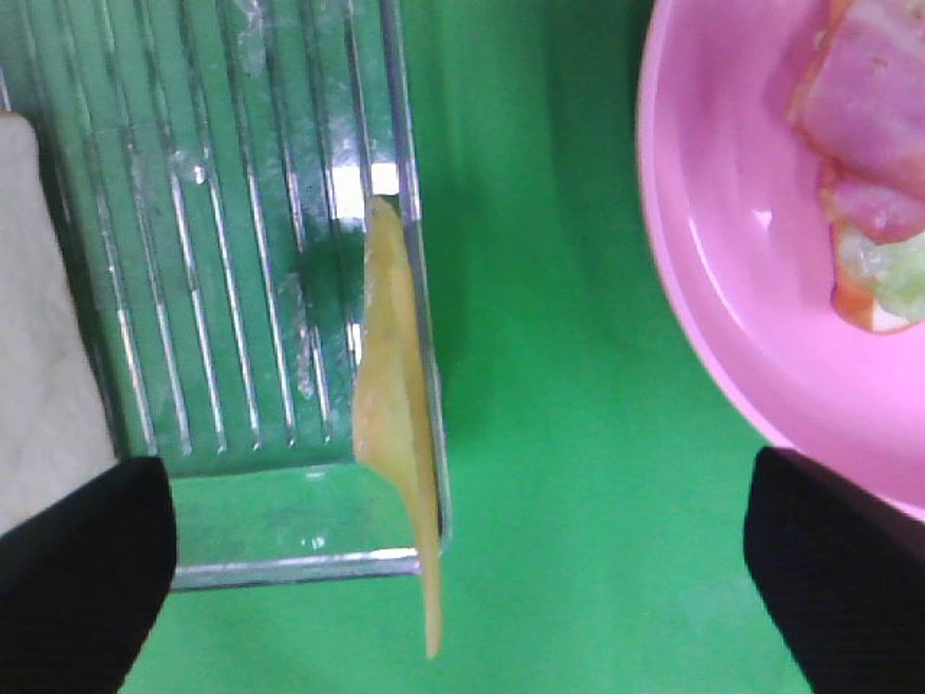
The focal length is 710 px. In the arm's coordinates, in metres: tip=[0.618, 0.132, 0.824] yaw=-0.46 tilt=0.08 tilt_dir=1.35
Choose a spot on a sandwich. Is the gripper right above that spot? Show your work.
Sandwich: pixel (866, 190)
Spot straight below the gripper: (460, 333)
Gap right in the picture ≈ 0.095 m
Gap up in the picture ≈ 0.047 m
Picture right, in the arm's axes = (cos(yaw), sin(yaw)) = (cos(-0.46), sin(-0.46)) = (0.896, -0.444)
Picture up, in the arm's axes = (-sin(yaw), cos(yaw)) = (0.444, 0.896)
Move = gap right · picture right + gap up · picture up = 0.095 · (0.896, -0.444) + 0.047 · (0.444, 0.896) = (0.106, 0.000) m
Goal = tip + move = (0.618, 0.132) + (0.106, 0.000) = (0.724, 0.132) m
Length of the move = √(0.106² + 0.000²) = 0.106 m
Lined up (within 0.02 m)? 0.106 ≥ 0.02, so no
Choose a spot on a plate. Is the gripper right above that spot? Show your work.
Plate: pixel (724, 260)
Spot straight below the gripper: (460, 333)
Gap right in the picture ≈ 0.071 m
Gap up in the picture ≈ 0.025 m
Picture right, in the arm's axes = (cos(yaw), sin(yaw)) = (cos(-0.46), sin(-0.46)) = (0.896, -0.444)
Picture up, in the arm's axes = (-sin(yaw), cos(yaw)) = (0.444, 0.896)
Move = gap right · picture right + gap up · picture up = 0.071 · (0.896, -0.444) + 0.025 · (0.444, 0.896) = (0.075, -0.009) m
Goal = tip + move = (0.618, 0.132) + (0.075, -0.009) = (0.693, 0.123) m
Length of the move = √(0.075² + (-0.009)²) = 0.076 m
Lined up (within 0.02 m)? 0.076 ≥ 0.02, so no
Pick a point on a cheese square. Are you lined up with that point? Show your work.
Cheese square: pixel (395, 389)
Spot straight below the gripper: (460, 333)
Gap right in the picture ≈ -0.017 m
Gap up in the picture ≈ -0.010 m
Picture right, in the arm's axes = (cos(yaw), sin(yaw)) = (cos(-0.46), sin(-0.46)) = (0.896, -0.444)
Picture up, in the arm's axes = (-sin(yaw), cos(yaw)) = (0.444, 0.896)
Move = gap right · picture right + gap up · picture up = -0.017 · (0.896, -0.444) + (-0.010) · (0.444, 0.896) = (-0.020, -0.001) m
Goal = tip + move = (0.618, 0.132) + (-0.020, -0.001) = (0.598, 0.131) m
Length of the move = √((-0.020)² + (-0.001)²) = 0.02002 m
Lined up (within 0.02 m)? 0.02002 ≥ 0.02, so no
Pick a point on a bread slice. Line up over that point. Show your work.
Bread slice: pixel (36, 334)
Spot straight below the gripper: (460, 333)
Gap right in the picture ≈ -0.114 m
Gap up in the picture ≈ 0.003 m
Picture right, in the arm's axes = (cos(yaw), sin(yaw)) = (cos(-0.46), sin(-0.46)) = (0.896, -0.444)
Picture up, in the arm's axes = (-sin(yaw), cos(yaw)) = (0.444, 0.896)
Move = gap right · picture right + gap up · picture up = -0.114 · (0.896, -0.444) + 0.003 · (0.444, 0.896) = (-0.101, 0.053) m
Goal = tip + move = (0.618, 0.132) + (-0.101, 0.053) = (0.517, 0.185) m
Length of the move = √((-0.101)² + 0.053²) = 0.114 m
Lined up before the move (within 0.02 m)? 0.114 ≥ 0.02, so no
